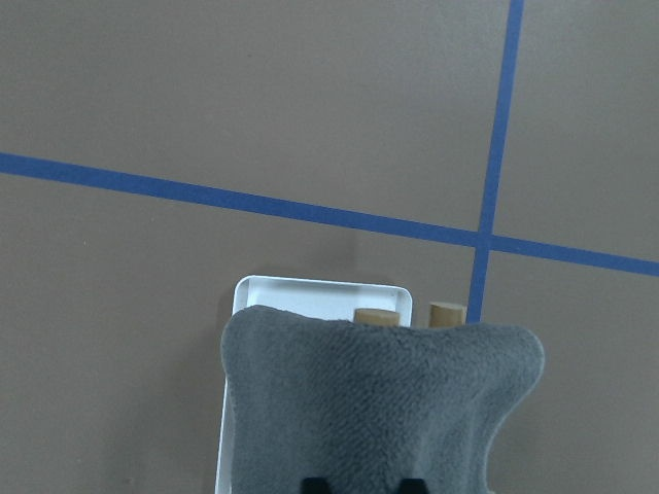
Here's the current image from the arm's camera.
Input: What's the range from the camera to the surface at (517, 334)? Use centimeters.
Output: 18.7 centimeters
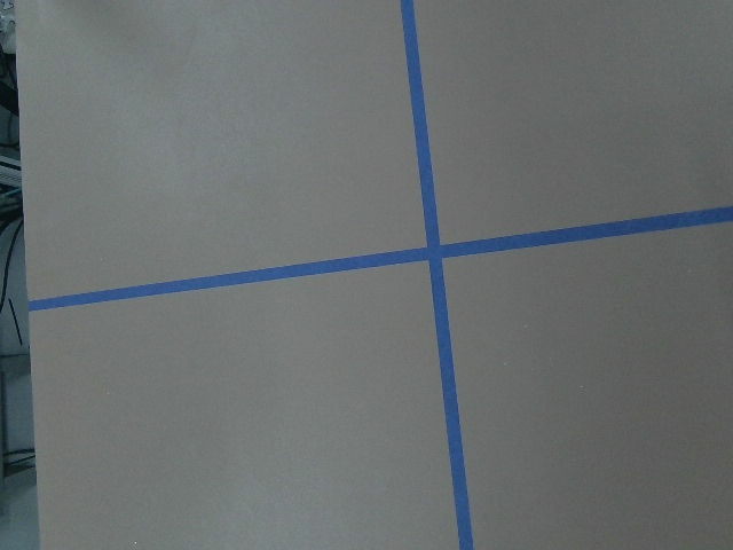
Input: What's the range from the camera to the surface at (380, 185)? Use centimeters.
Output: 41.6 centimeters
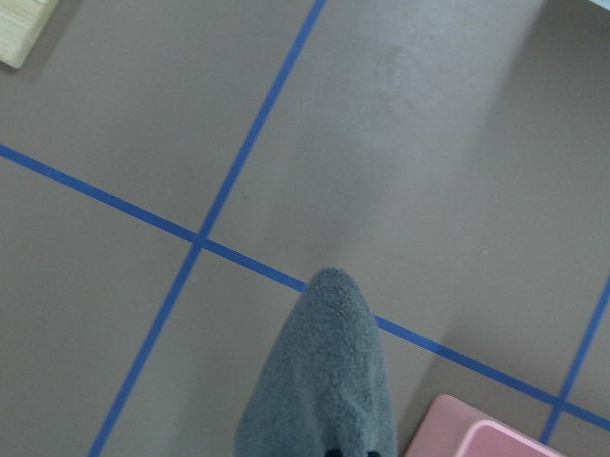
Input: What's the range from the camera to the surface at (516, 266)? Use centimeters.
Output: 48.3 centimeters
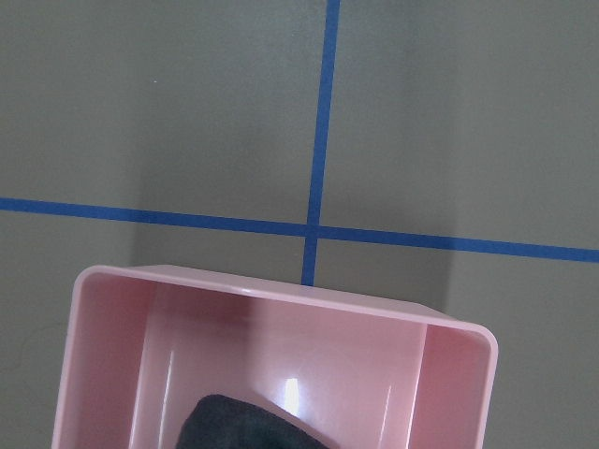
Input: What's the range from the camera to the surface at (93, 88)? Use centimeters.
Output: 35.4 centimeters
